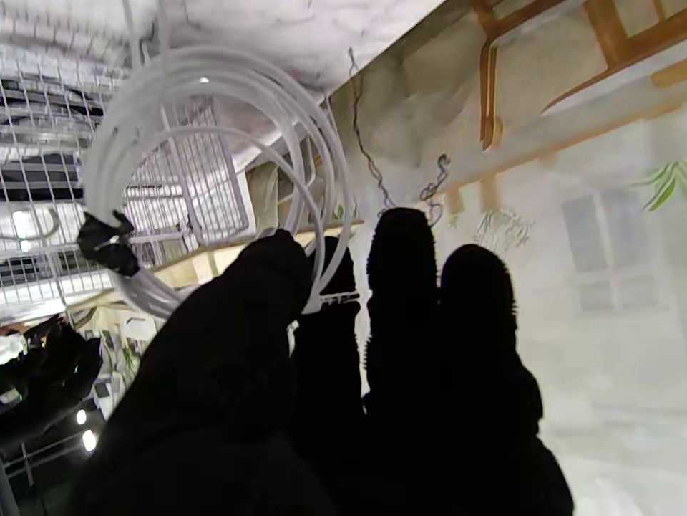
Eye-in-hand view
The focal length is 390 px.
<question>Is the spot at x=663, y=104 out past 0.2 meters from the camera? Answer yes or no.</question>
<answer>yes</answer>
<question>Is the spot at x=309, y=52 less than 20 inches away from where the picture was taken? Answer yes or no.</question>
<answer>yes</answer>
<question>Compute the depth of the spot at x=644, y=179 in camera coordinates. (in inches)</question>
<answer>18.1 inches or so.</answer>
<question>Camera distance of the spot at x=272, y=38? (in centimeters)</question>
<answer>I'd say 38.0 centimeters.</answer>
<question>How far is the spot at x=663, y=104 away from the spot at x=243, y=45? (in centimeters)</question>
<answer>I'd say 45.3 centimeters.</answer>
